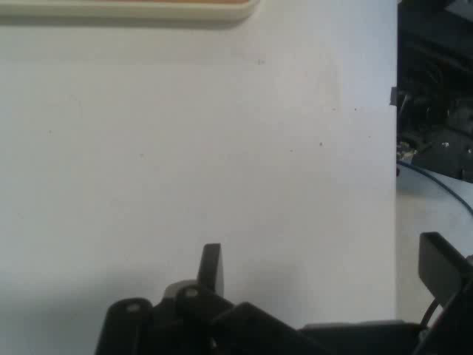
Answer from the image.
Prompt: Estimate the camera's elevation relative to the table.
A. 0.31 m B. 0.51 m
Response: A

